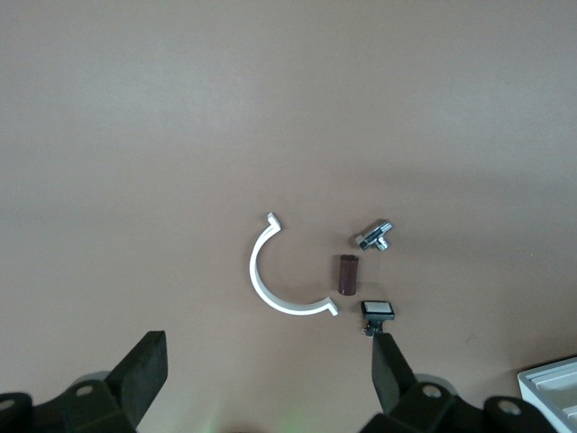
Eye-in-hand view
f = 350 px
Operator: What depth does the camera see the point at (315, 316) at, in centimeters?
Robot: 60.3 cm
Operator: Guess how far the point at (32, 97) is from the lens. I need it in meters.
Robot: 0.521 m
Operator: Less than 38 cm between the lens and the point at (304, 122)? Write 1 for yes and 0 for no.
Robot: 0
